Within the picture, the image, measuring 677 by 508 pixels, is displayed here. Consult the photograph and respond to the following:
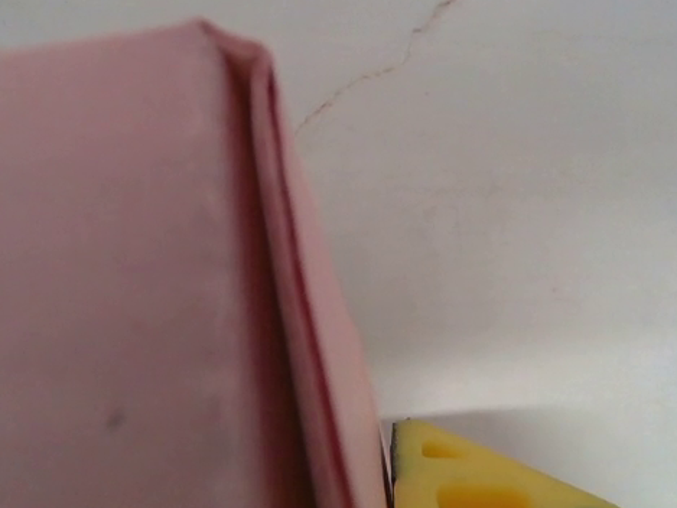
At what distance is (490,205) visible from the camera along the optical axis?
146 mm

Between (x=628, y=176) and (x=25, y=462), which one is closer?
(x=25, y=462)

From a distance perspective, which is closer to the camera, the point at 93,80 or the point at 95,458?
the point at 95,458

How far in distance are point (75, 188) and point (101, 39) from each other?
3.8 centimetres

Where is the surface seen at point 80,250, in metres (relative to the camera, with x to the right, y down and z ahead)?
(-0.061, -0.001, 0.138)

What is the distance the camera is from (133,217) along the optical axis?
0.455ft

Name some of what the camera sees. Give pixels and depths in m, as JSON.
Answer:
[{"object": "paper box", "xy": [103, 322], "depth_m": 0.133}]

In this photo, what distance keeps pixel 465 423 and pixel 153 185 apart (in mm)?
98

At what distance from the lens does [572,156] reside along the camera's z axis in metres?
0.148

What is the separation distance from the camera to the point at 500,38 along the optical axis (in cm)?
14.8

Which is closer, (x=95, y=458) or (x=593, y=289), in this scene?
(x=95, y=458)

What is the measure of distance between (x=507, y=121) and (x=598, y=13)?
1.61 inches

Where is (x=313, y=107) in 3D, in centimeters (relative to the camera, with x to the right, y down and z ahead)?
(-0.6, -3.7, 14.5)

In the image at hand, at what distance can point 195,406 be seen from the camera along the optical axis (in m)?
0.126

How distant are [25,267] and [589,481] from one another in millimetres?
151

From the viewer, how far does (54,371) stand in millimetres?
130

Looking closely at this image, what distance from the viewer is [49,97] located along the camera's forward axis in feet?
0.485

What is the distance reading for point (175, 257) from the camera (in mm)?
135
